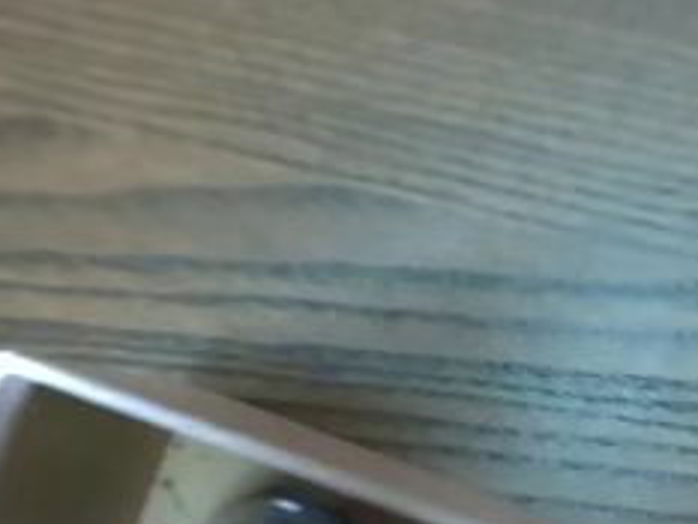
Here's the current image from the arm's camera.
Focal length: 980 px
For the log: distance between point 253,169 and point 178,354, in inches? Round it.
2

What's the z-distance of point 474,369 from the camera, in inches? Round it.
9

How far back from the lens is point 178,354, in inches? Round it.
10

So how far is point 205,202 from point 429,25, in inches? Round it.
3

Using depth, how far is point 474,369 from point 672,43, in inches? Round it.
4

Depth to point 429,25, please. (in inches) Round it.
10

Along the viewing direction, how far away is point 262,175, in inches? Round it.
10

